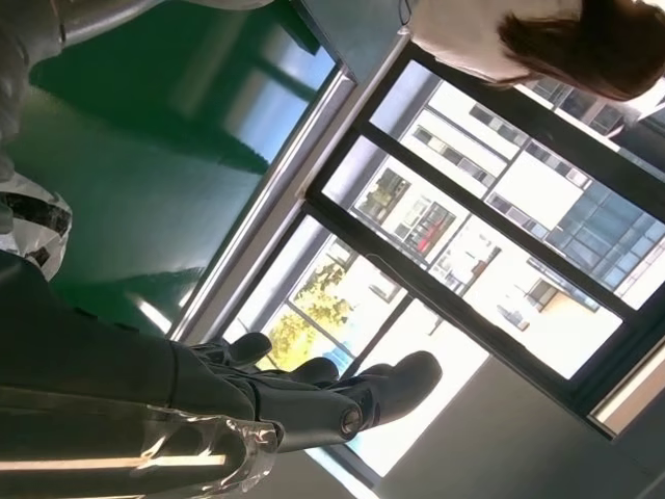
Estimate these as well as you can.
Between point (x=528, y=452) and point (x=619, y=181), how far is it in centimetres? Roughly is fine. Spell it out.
One hundred ninety centimetres.
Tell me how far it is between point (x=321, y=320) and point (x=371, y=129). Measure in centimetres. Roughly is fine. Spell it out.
One hundred fifty-two centimetres.
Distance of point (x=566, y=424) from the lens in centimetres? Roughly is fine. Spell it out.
Two hundred ninety-eight centimetres.
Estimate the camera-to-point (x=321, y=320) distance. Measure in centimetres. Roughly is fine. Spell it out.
Three hundred fifty-eight centimetres.
